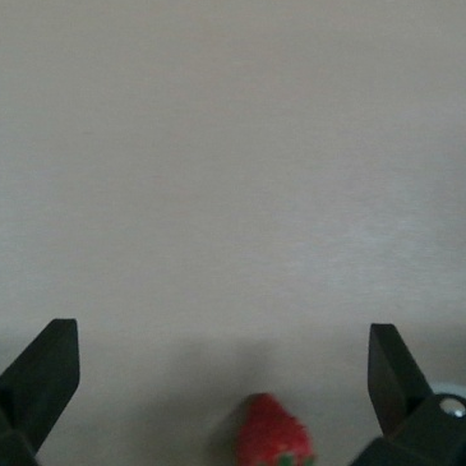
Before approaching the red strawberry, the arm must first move 0.7 in right and 1.7 in down.
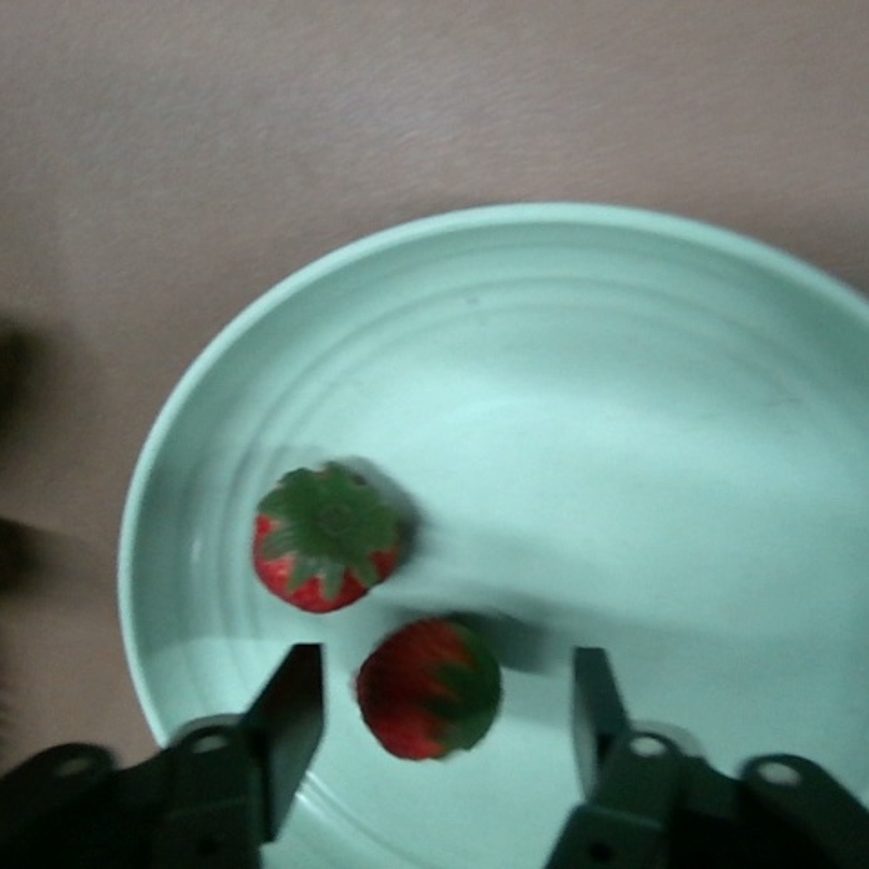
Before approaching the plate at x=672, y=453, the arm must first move 2.0 in right and 2.4 in up.
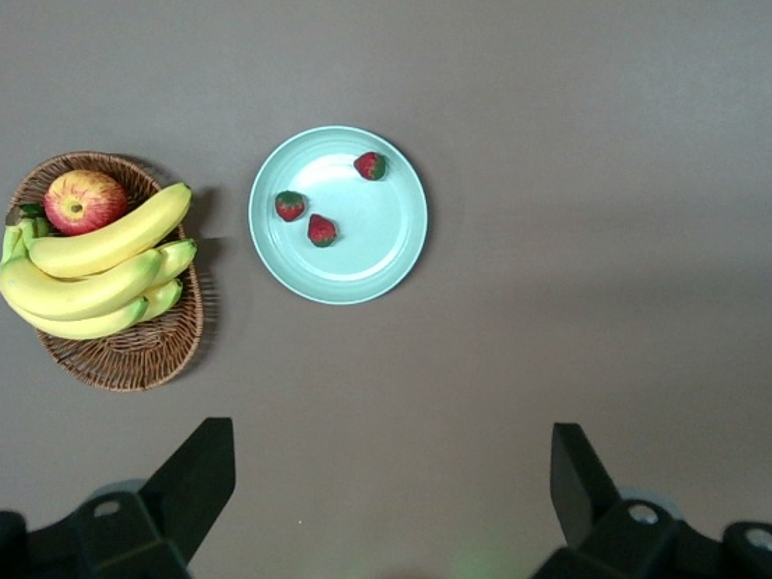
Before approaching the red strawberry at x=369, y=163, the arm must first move 2.1 in left and 4.6 in up.
